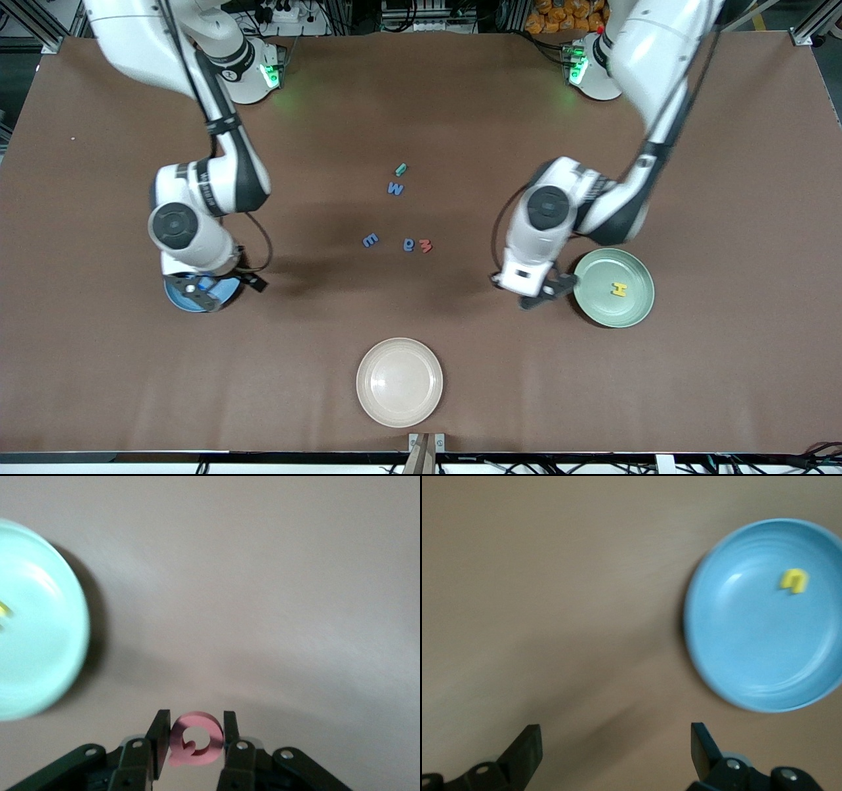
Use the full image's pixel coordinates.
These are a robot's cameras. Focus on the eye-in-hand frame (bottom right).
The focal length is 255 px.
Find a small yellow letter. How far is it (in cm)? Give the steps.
Location: (794, 580)
Edge pixels: (789, 591), (799, 569)
Size in the image = √((799 − 789)² + (591 − 569)²) = 24 px
Actual size ≈ 2.5 cm
Depth = focal length × actual size / size in the image = 255 × 2.5 / 24 = 26.6 cm
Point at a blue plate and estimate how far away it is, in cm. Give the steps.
Location: (750, 646)
Edge pixels: (762, 521), (762, 711)
Size in the image = 711 − 521 = 190 px
Actual size ≈ 19.2 cm
Depth = focal length × actual size / size in the image = 255 × 19.2 / 190 = 25.8 cm
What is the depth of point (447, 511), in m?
0.240
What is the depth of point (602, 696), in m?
0.267
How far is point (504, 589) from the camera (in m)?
0.250
